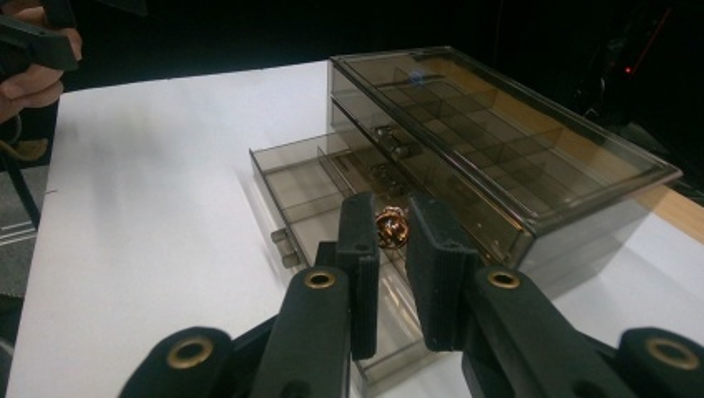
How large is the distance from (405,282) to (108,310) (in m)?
0.203

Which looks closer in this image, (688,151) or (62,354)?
(62,354)

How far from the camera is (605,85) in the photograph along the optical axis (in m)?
1.764

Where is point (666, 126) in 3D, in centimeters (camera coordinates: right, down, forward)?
(144.6, -33.0, 164.4)

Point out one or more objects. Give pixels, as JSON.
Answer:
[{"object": "small coppery ring", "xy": [391, 226]}]

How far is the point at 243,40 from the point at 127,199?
2.256ft

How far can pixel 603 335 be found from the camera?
246 millimetres

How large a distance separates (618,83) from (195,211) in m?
2.153

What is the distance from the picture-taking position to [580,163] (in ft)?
0.830

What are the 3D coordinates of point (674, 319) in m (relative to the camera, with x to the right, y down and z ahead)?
(0.233, 0.087, 0.259)

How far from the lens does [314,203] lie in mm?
327

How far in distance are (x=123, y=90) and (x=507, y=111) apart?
1.555 ft

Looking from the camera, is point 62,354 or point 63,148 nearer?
point 62,354

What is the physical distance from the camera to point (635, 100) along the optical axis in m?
1.755

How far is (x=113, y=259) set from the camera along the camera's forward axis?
10.58 inches

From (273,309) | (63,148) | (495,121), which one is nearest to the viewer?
(273,309)

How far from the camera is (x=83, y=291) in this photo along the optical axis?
0.247m

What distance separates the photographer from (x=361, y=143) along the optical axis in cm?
30.9
